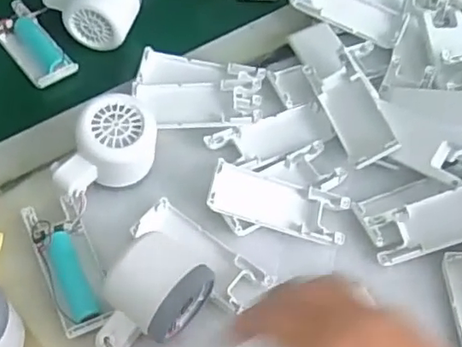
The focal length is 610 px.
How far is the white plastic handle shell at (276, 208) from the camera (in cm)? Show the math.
Opposite edges: (208, 192), (343, 236)
True size ≈ 10.6 cm
Size in the image = √((343 - 208)² + (236 - 192)²) = 142 px
Distance = focal length × true size / size in the image = 610 × 10.6 / 142 = 45.5 cm
